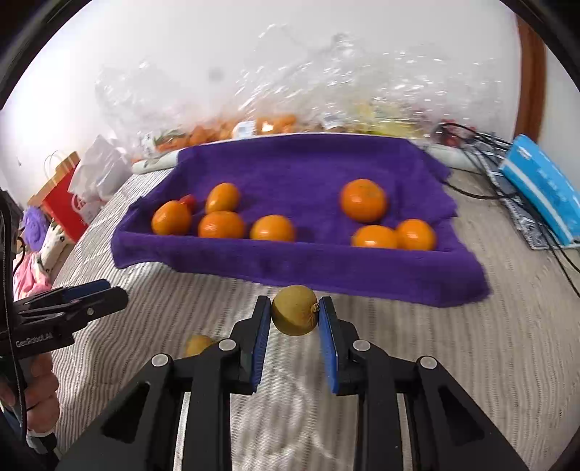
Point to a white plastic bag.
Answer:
[100, 174]

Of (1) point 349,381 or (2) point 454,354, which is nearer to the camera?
(1) point 349,381

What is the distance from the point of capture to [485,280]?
0.14 meters

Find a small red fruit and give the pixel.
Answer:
(189, 201)

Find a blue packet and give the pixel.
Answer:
(544, 192)

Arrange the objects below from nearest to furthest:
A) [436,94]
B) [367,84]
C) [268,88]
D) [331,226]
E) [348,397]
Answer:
[348,397]
[331,226]
[436,94]
[367,84]
[268,88]

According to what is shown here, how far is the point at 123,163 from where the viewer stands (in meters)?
0.46

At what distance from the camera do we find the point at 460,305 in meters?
0.14

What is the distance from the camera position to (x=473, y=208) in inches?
8.00

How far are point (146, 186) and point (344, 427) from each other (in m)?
0.47

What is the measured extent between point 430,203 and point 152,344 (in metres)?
0.27

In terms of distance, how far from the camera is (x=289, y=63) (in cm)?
30.3

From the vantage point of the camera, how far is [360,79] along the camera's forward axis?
28.1 cm

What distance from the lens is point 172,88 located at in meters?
0.32

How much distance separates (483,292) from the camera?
0.13m

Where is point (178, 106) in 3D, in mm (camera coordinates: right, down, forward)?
(-248, -299, 361)

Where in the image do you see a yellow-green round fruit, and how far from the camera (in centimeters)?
(294, 315), 10.9 centimeters

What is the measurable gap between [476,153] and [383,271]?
0.27m

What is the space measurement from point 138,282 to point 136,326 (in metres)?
0.06

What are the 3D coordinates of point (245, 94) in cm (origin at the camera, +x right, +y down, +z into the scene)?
(-9.4, -29.1, 34.8)

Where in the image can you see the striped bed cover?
(471,362)

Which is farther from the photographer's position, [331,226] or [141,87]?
[141,87]
